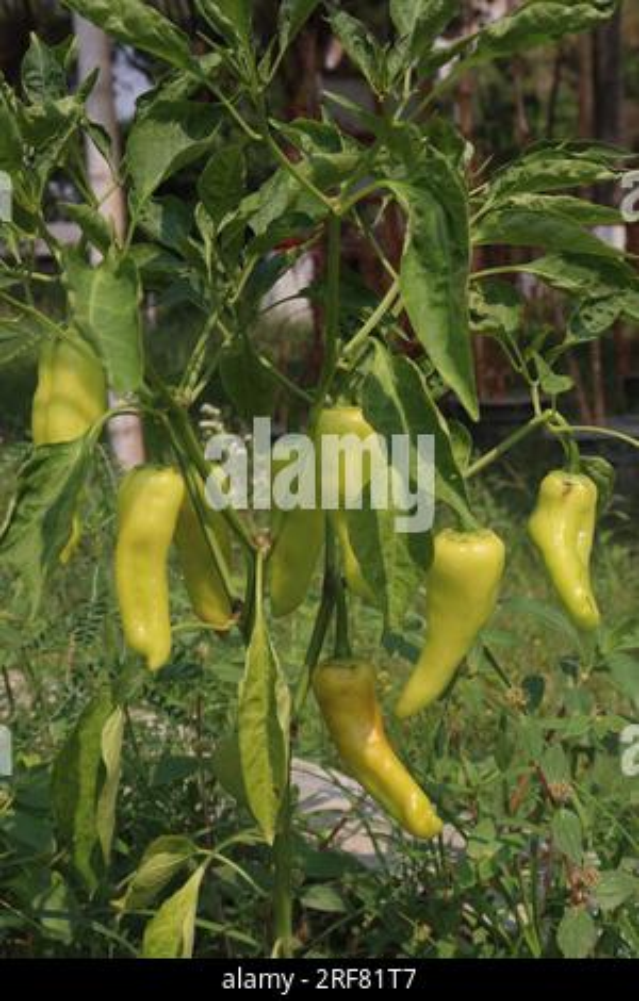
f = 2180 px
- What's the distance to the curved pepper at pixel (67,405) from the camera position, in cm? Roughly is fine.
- 109 centimeters
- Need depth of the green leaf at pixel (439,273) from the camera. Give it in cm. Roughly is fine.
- 98 centimeters
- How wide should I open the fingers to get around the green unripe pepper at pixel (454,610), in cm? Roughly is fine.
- 3 centimeters
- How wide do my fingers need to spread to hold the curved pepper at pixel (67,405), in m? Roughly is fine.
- 0.04 meters
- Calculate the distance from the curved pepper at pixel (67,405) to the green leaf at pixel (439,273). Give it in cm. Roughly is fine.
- 22 centimeters
